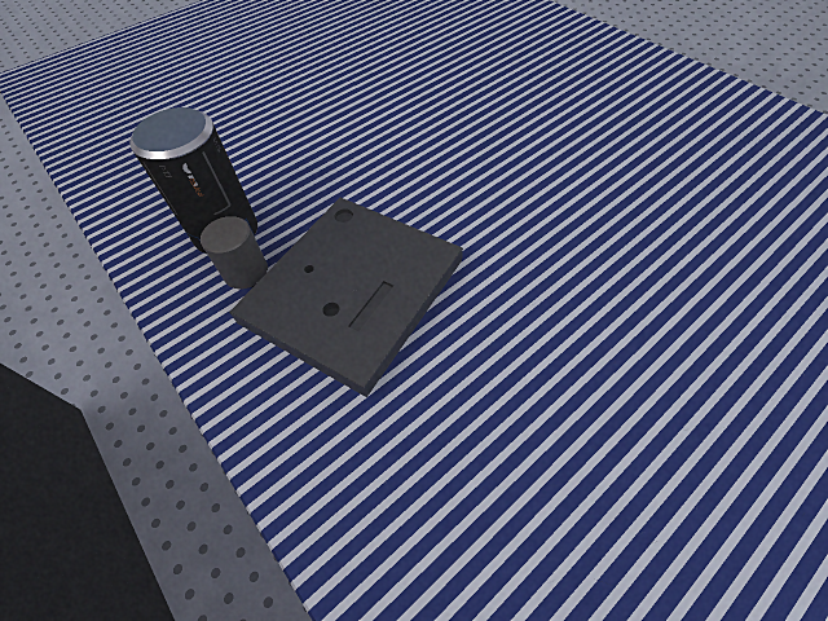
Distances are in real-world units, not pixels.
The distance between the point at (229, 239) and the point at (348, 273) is 4.1 in.
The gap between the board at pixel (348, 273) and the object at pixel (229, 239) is 0.5 in.
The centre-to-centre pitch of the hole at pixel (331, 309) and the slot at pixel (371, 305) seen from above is 1.4 in.
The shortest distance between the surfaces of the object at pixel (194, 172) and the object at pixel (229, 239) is 0.2 in.
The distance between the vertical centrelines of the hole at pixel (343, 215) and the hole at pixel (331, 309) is 4.4 in.
